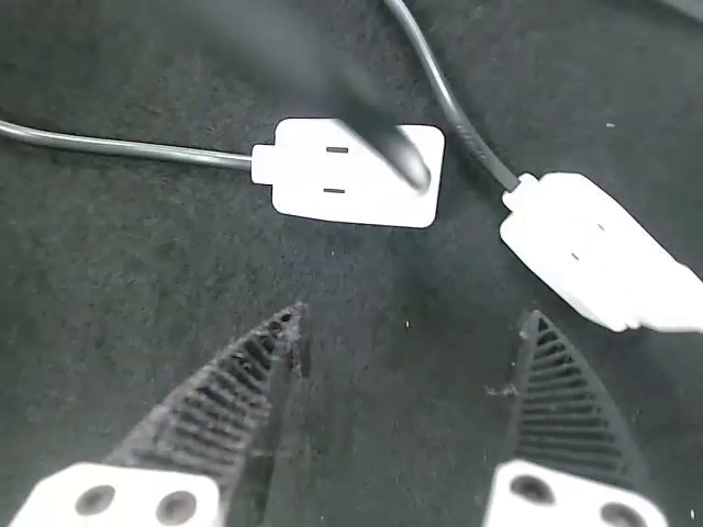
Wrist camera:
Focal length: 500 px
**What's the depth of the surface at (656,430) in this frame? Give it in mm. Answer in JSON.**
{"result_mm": 183}

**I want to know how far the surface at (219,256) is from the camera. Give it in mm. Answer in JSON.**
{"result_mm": 166}

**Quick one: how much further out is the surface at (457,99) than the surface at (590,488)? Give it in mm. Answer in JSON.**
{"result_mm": 85}

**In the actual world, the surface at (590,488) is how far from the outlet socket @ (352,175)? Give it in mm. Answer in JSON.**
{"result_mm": 103}

